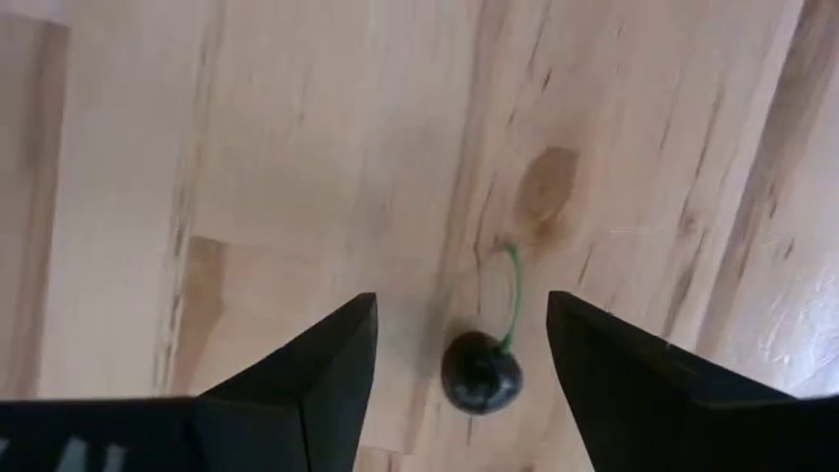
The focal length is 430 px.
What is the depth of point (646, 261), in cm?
14.4
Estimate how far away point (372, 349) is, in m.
0.098
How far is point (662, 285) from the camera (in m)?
0.146
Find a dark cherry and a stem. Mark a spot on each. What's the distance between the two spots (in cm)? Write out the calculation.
Dark cherry: pixel (481, 371), depth: about 14.2 cm
Stem: pixel (511, 248), depth: about 14.2 cm
Difference across the image: about 4.2 cm
Depth difference = 14.2 - 14.2 = 0.0 cm
Distance = sqrt(difference across the image^2 + depth difference^2) = sqrt(4.2^2 + 0.0^2) = 4.2 cm
